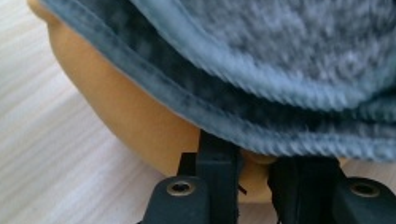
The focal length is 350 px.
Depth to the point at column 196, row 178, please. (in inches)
About 3 in
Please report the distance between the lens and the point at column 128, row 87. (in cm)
About 10 cm
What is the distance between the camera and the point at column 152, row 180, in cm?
About 17 cm
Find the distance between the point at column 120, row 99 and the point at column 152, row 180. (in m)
About 0.07 m
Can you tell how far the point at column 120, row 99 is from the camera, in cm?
About 10 cm
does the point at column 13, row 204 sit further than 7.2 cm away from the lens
Yes
